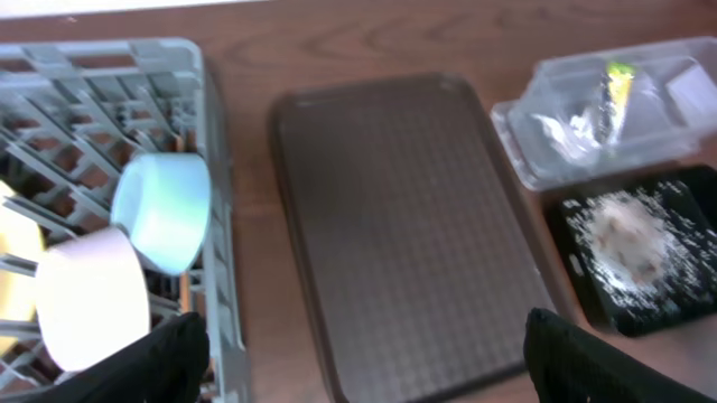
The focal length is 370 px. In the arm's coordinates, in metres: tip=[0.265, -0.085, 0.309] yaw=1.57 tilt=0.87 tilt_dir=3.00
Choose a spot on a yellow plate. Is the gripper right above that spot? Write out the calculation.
Yellow plate: at (20, 235)
Going straight down, the gripper lands at: (309, 348)
Offset right in the image ≈ -0.296 m
Offset up in the image ≈ 0.101 m
Image right, in the arm's axes = (cos(yaw), sin(yaw)) = (cos(1.57), sin(1.57)) = (0.001, 1.000)
Image up, in the arm's axes = (-sin(yaw), cos(yaw)) = (-1.000, 0.001)
Move = offset right × image right + offset up × image up = -0.296 × (0.001, 1.000) + 0.101 × (-1.000, 0.001) = (-0.101, -0.296) m
New position = tip + move = (0.265, -0.085) + (-0.101, -0.296) = (0.164, -0.381) m
Length of the move = √((-0.101)² + (-0.296)²) = 0.313 m
Lined up (within 0.02 m)? 0.313 ≥ 0.02, so no
